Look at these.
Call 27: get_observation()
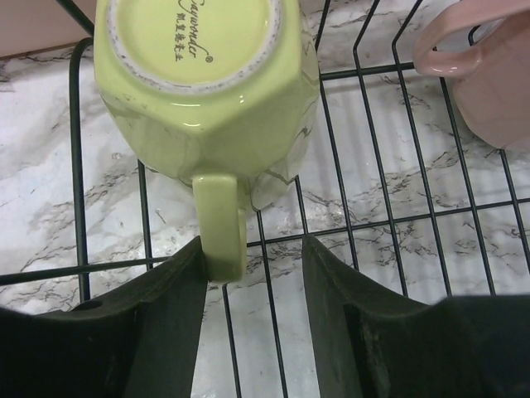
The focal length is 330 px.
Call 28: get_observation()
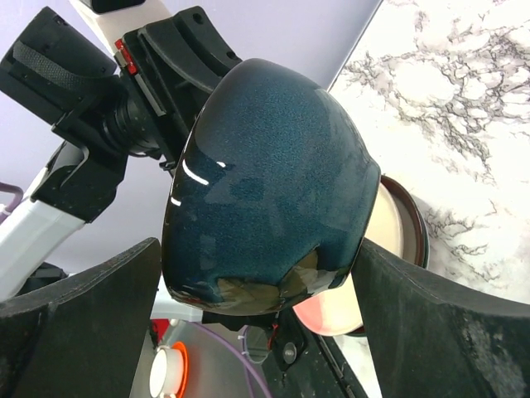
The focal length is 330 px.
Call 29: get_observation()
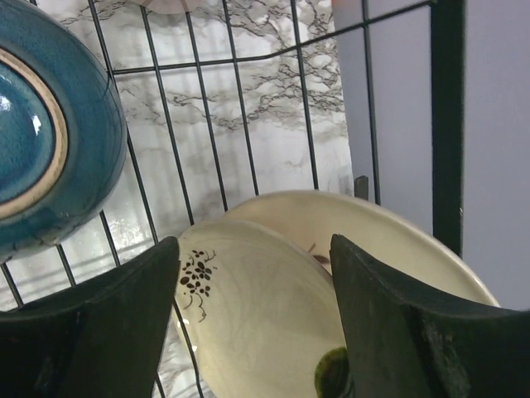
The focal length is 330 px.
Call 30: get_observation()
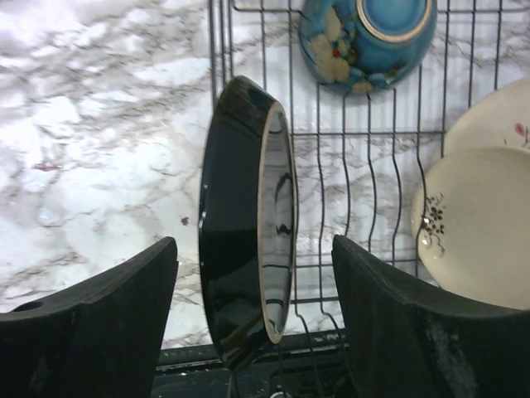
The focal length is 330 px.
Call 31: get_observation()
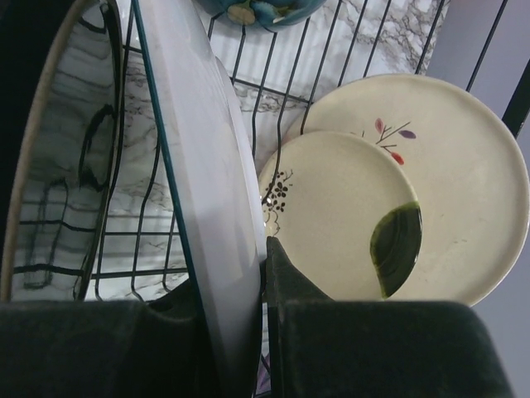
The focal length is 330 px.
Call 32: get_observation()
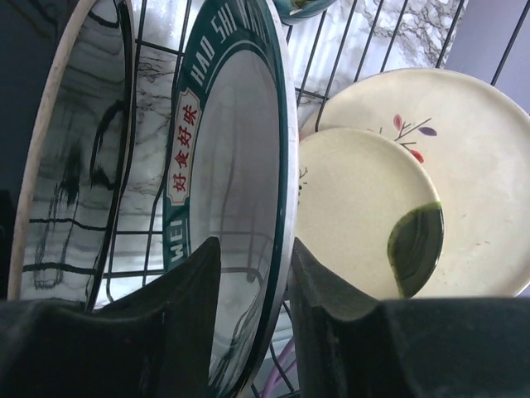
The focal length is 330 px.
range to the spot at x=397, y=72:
252 millimetres
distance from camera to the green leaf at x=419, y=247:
232 millimetres
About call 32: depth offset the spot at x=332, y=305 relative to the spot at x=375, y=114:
-195 millimetres
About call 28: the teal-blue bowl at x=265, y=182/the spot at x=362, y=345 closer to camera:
the teal-blue bowl at x=265, y=182
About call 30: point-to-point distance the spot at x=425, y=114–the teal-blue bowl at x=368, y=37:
138 millimetres
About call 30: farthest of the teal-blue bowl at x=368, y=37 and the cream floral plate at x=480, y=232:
the cream floral plate
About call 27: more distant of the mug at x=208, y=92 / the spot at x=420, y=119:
the spot at x=420, y=119
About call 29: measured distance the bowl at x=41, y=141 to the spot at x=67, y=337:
80 millimetres
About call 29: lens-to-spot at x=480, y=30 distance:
219 millimetres
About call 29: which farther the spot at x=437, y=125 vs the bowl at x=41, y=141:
the spot at x=437, y=125
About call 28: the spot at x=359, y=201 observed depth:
118 millimetres
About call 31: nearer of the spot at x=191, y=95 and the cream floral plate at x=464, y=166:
the spot at x=191, y=95
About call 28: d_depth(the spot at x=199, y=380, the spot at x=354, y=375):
302 millimetres
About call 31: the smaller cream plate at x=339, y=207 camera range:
277 millimetres
